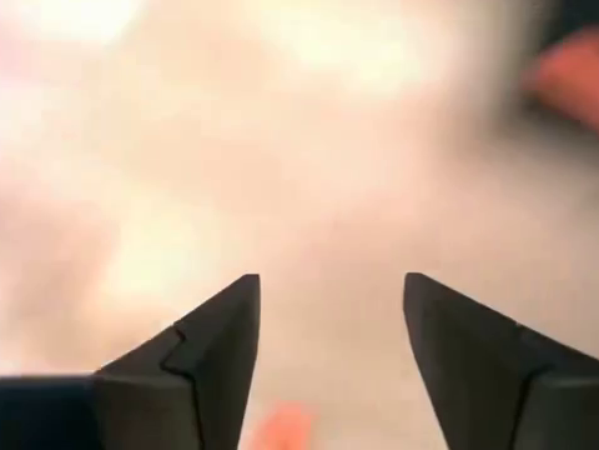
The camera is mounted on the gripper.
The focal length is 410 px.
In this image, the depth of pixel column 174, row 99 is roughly 22 cm.
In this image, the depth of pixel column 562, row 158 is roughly 21 cm.
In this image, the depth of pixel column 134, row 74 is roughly 22 cm.
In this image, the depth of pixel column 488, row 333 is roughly 7 cm.
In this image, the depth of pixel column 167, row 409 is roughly 5 cm.
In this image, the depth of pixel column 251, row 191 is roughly 21 cm.
